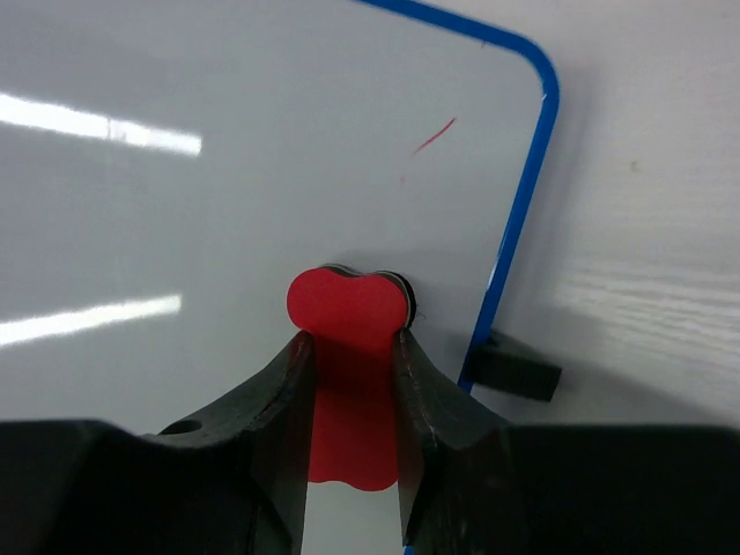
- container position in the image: can't see any container
- the surface at 671,244 to the surface at 515,275 dist: 55 mm
- depth of the surface at 493,362: 156 mm
- viewer distance to the eraser: 132 mm
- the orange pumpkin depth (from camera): not visible
